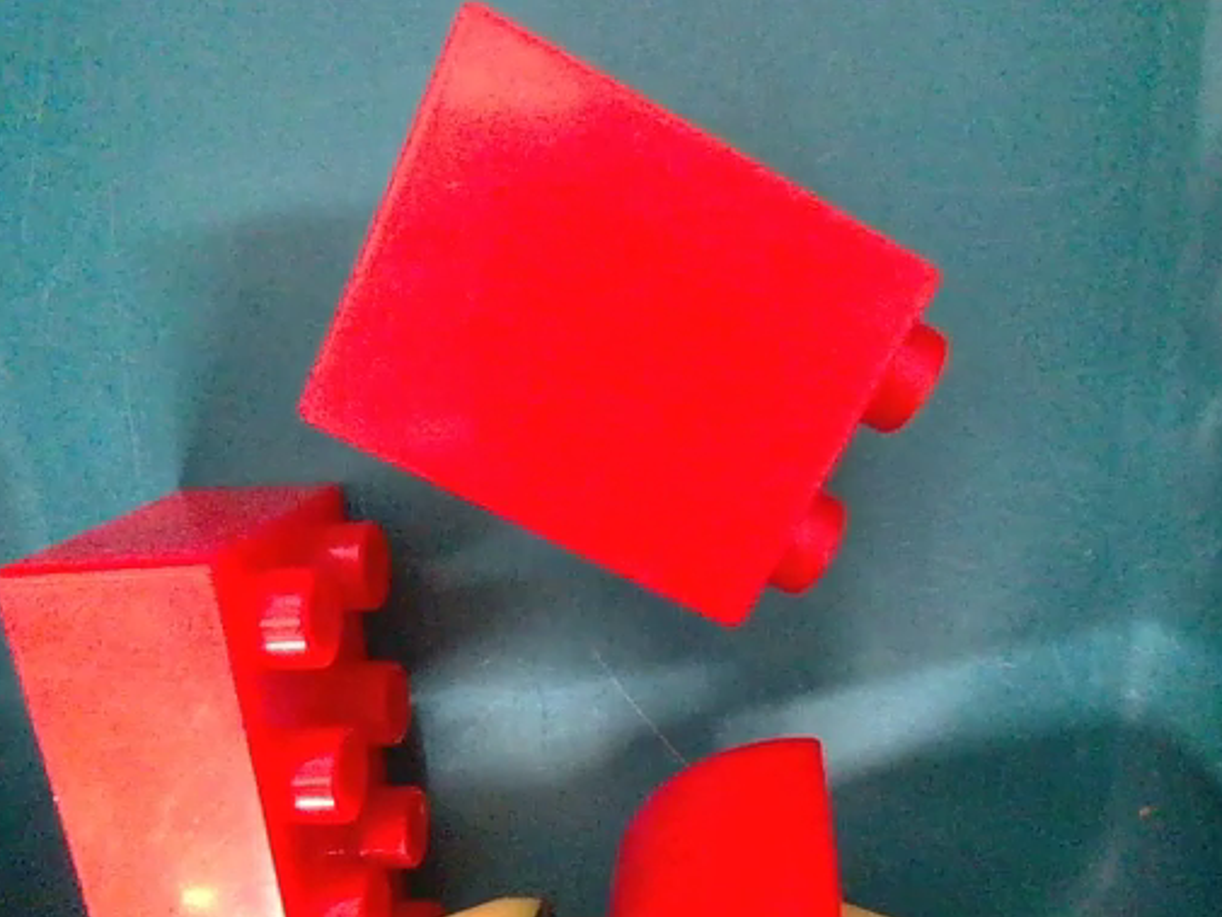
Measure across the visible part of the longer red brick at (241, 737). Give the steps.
Physical size ≈ 3.4 cm
Endpoints: (53, 793), (408, 689)
Apparent size = √((408 − 53)² + (793 − 689)²) = 370 px
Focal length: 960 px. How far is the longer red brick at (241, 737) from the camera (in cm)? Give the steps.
Depth = focal length × physical size / apparent size = 960 × 3.4 / 370 = 8.8 cm
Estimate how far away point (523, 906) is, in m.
0.087
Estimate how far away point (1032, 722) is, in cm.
11.4
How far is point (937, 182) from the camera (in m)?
0.096
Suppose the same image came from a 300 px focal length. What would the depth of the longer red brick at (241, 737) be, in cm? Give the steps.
Depth = focal length × physical size / apparent size = 300 × 3.4 / 370 = 2.8 cm
